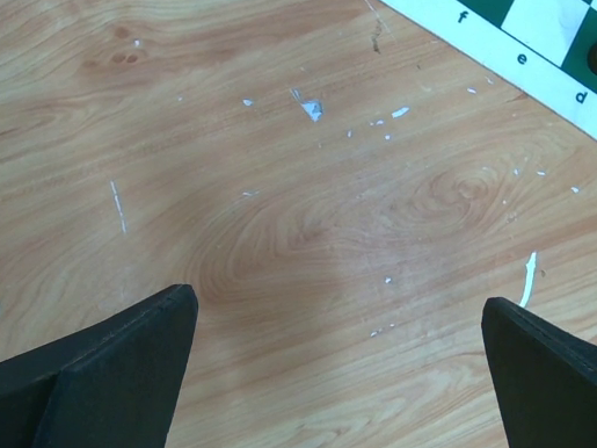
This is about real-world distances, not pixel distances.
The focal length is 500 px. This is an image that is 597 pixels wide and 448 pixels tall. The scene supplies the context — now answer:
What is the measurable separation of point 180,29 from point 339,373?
0.17 metres

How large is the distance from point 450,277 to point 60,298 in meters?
0.17

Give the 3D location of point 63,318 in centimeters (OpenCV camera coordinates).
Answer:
(-9.8, 4.0, 21.7)

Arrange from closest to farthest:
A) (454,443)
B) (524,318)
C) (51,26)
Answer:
(524,318) < (51,26) < (454,443)

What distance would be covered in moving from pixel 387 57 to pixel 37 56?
0.15m

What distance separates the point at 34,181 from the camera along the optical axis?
215mm

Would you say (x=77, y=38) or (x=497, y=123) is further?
(x=497, y=123)

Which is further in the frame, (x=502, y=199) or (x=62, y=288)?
(x=502, y=199)

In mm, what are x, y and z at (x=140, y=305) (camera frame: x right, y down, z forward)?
(-39, 20, 127)

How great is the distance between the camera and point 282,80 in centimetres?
22.7

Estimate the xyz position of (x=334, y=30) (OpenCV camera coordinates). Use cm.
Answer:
(1.7, -8.8, 23.0)

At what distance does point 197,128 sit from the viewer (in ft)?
0.73

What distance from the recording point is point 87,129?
217mm

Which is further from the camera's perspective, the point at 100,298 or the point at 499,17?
the point at 499,17

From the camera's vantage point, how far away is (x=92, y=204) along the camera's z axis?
218mm

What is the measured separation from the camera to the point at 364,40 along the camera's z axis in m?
0.23

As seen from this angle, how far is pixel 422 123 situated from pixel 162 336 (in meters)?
0.16

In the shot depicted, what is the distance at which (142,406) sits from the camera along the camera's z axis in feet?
0.37

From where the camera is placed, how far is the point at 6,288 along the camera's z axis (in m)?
0.21

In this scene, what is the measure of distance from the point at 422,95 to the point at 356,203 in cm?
6.1

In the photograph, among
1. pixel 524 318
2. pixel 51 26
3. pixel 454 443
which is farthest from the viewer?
pixel 454 443

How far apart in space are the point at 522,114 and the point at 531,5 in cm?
5.4

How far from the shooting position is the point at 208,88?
223 mm
